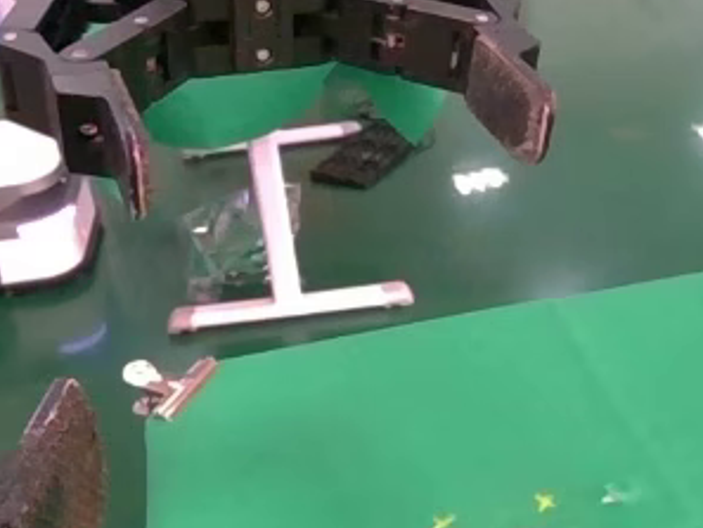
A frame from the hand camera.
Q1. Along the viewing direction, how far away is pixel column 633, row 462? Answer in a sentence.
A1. From the lens, pixel column 633, row 462 is about 69 centimeters away.

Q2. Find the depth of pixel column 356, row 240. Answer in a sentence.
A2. The distance between the lens and pixel column 356, row 240 is 246 centimeters.

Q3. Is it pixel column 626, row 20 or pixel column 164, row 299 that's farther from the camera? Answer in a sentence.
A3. When pixel column 626, row 20 and pixel column 164, row 299 are compared by camera distance, the farther is pixel column 626, row 20.

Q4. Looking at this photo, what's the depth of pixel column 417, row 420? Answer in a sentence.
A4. The range from the camera to pixel column 417, row 420 is 74 centimeters.

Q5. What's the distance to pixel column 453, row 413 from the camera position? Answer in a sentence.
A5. Along the camera's viewing axis, pixel column 453, row 413 is 75 centimeters out.

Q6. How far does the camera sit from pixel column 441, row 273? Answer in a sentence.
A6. The z-distance from the camera to pixel column 441, row 273 is 231 centimeters.

